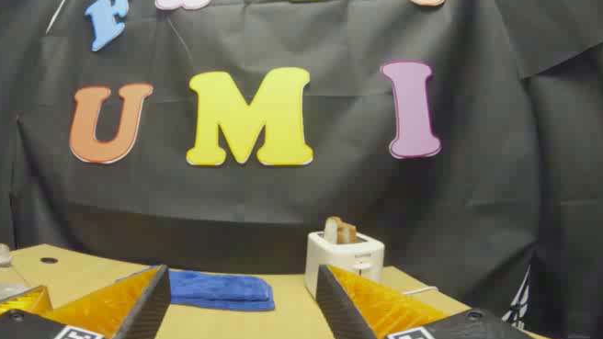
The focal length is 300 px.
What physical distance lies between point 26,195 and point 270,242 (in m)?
0.92

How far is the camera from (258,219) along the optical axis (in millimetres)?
761

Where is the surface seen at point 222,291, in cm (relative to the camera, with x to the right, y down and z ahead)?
(-16.3, 32.0, 59.3)

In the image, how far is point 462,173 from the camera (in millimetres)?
749

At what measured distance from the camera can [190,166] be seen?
2.541ft

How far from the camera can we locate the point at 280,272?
2.545ft

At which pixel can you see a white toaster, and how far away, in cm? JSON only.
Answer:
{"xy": [344, 258], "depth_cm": 53.9}

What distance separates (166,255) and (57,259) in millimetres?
357

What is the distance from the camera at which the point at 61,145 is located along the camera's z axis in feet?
2.44

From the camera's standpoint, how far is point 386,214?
77.9 cm

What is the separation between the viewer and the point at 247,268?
767 millimetres

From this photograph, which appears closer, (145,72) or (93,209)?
(93,209)

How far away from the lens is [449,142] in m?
0.75

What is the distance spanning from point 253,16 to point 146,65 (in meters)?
0.41

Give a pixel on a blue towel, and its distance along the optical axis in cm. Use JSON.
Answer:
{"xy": [219, 289], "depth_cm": 60.0}

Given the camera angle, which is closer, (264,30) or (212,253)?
(212,253)

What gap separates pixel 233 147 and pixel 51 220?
0.74 m

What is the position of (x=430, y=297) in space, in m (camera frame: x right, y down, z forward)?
(0.312, 0.337, 0.568)
